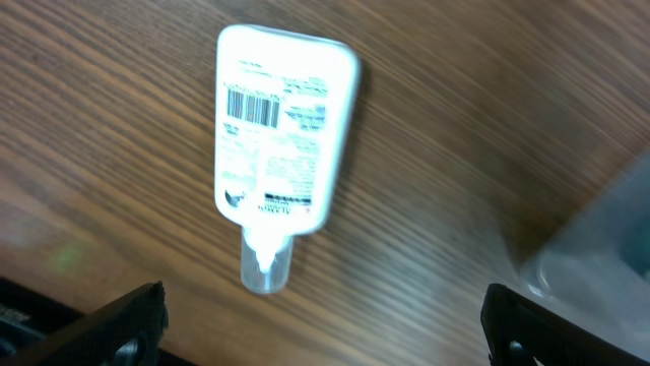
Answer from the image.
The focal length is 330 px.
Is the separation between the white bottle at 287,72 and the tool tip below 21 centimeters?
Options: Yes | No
Yes
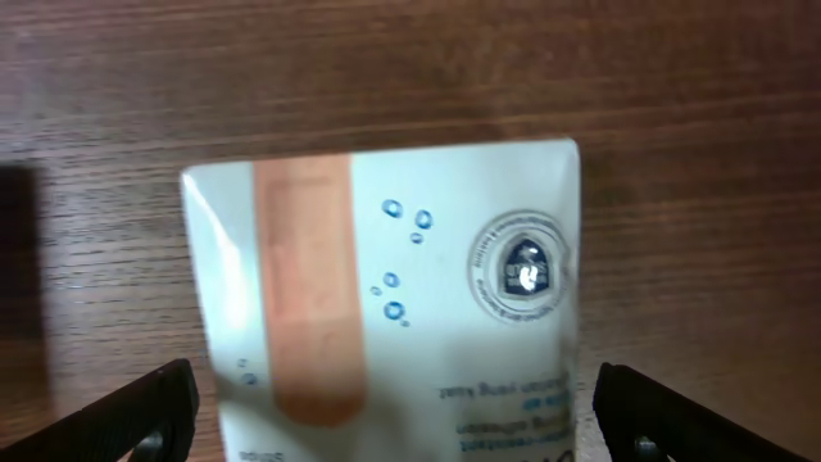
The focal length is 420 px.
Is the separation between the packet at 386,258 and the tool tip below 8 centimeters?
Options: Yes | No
Yes
